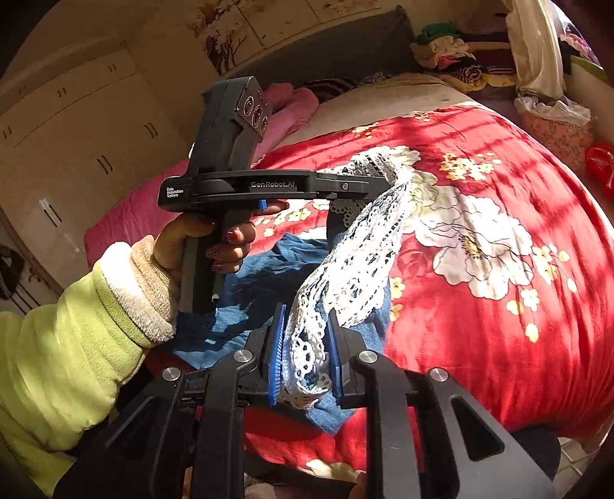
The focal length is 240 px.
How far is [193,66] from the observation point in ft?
6.016

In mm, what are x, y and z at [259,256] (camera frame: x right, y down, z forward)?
(-68, 5, 355)

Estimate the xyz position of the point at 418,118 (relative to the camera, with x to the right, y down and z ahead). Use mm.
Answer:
(323, -381, 528)

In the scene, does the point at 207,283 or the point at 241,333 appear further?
the point at 241,333

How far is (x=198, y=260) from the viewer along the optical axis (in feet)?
0.613

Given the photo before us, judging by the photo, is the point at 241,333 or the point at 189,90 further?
the point at 189,90

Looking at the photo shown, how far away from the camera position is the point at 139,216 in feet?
2.173

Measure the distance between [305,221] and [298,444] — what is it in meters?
0.329

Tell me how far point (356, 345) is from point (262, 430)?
206mm

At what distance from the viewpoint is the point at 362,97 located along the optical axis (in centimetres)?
106.5

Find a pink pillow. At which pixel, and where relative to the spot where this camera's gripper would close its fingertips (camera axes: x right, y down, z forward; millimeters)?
[292,108], offset (-67, -818, 969)

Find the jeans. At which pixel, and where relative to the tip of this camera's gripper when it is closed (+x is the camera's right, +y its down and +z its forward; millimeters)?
[253,284], offset (-69, 6, 179)

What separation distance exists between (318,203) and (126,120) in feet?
9.484

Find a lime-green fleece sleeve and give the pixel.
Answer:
(69, 346)

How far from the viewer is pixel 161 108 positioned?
7.236 feet

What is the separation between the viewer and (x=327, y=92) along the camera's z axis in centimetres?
143.0

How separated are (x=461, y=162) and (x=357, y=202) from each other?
286mm

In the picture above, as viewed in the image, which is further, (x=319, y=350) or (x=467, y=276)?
(x=467, y=276)

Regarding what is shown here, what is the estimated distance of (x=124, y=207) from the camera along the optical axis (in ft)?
2.139

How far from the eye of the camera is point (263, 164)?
72.6 cm
